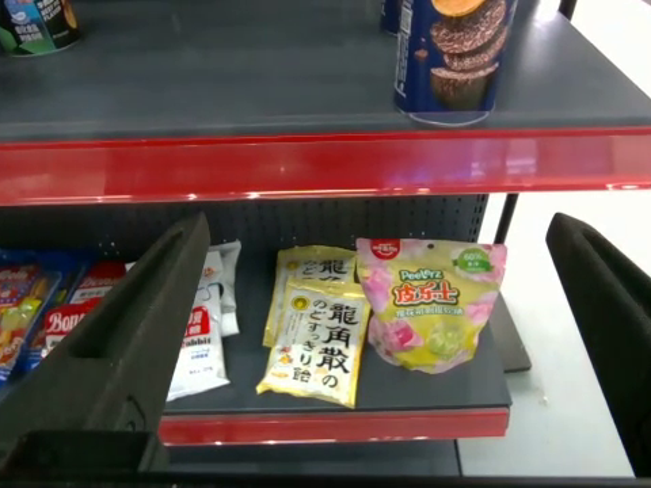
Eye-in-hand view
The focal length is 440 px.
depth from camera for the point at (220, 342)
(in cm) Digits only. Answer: 64.6
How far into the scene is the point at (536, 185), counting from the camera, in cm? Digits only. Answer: 28.7
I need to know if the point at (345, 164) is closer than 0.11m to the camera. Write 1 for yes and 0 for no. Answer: 0
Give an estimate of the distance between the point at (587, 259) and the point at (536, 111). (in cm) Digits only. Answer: 20.6
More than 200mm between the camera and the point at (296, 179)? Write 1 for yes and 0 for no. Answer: 1
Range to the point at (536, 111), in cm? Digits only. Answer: 27.8
